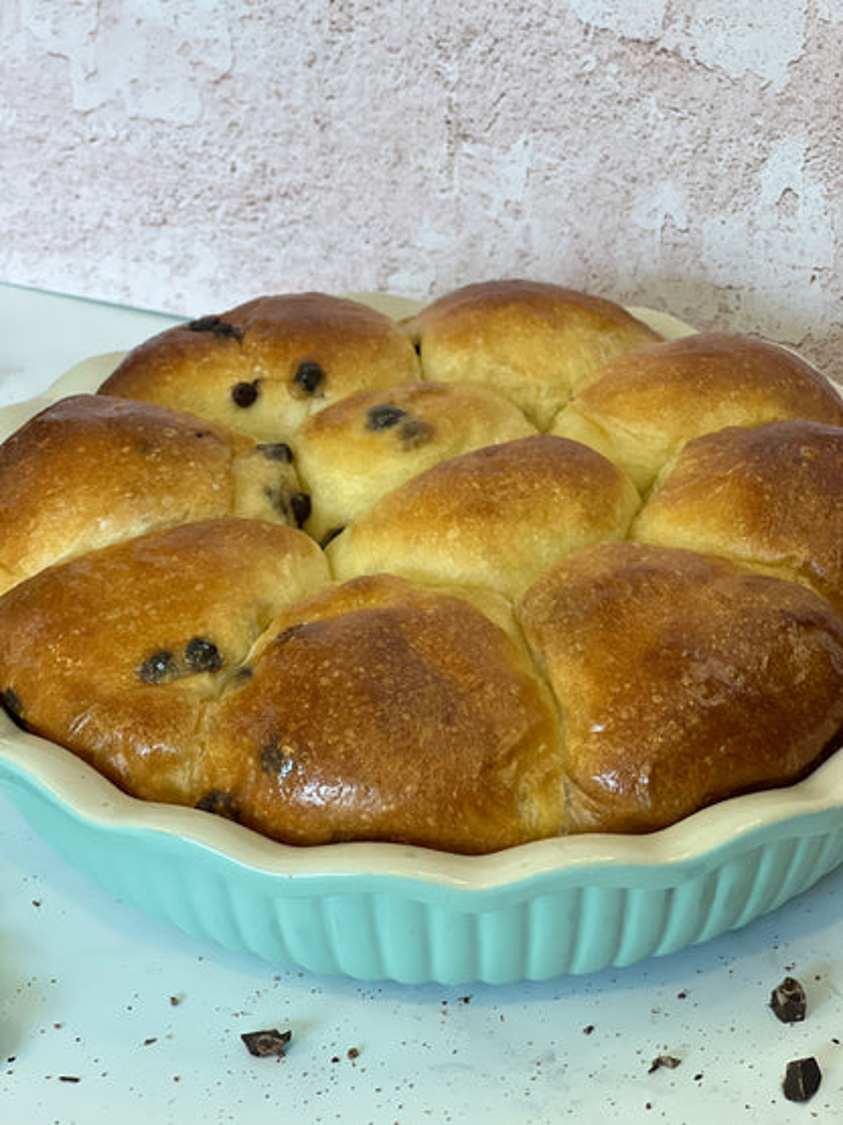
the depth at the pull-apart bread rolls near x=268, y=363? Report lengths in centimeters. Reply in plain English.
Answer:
It's about 64.3 centimeters away.
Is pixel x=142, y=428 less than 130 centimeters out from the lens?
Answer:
yes
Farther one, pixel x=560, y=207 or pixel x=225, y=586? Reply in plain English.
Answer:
Pixel x=560, y=207 sits farther back.
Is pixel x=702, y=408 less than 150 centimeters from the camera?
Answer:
yes
